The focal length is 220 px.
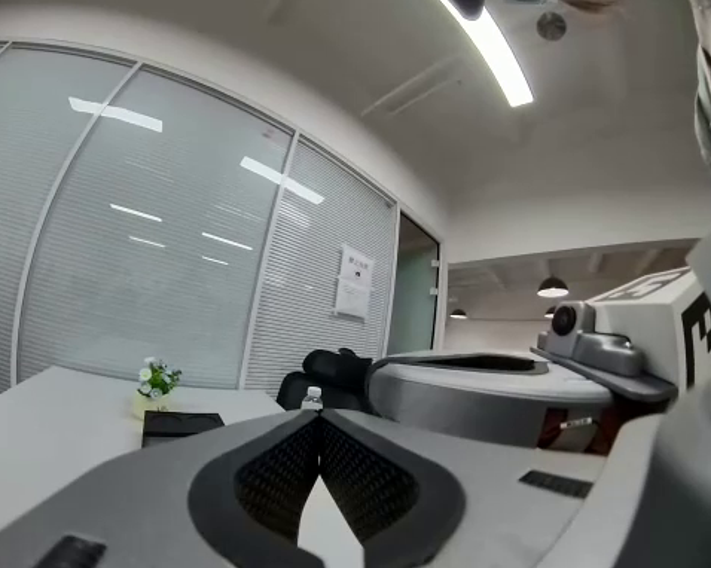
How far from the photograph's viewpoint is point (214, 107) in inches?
39.83

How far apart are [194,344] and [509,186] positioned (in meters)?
3.52

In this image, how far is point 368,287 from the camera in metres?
1.74

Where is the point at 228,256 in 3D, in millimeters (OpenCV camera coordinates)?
(-658, -151, 1049)

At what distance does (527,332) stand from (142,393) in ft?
19.46

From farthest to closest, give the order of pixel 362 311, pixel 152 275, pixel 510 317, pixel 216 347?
pixel 510 317 → pixel 362 311 → pixel 216 347 → pixel 152 275

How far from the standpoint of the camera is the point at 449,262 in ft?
8.95

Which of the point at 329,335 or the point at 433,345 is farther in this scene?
the point at 433,345

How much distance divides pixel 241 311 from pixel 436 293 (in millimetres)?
2180

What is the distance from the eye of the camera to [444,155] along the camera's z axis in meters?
2.89

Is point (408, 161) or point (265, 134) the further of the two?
point (408, 161)

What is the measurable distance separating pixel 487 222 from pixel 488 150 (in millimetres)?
1057

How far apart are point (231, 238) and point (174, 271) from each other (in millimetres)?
340

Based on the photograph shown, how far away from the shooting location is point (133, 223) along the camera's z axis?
72.2 cm

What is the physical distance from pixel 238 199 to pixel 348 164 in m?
0.97

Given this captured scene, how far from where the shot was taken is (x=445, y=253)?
2759 mm

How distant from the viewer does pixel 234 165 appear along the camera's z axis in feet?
3.60

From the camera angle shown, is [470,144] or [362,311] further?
[470,144]

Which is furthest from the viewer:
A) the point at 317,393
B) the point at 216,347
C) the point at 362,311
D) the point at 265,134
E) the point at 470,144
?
the point at 470,144

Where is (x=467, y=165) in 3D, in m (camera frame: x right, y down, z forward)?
(1.643, -1.685, 2.946)

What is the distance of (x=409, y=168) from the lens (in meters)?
2.38

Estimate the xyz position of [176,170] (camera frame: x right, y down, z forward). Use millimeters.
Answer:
(-898, -611, 869)

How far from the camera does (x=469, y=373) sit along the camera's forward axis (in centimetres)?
8.6
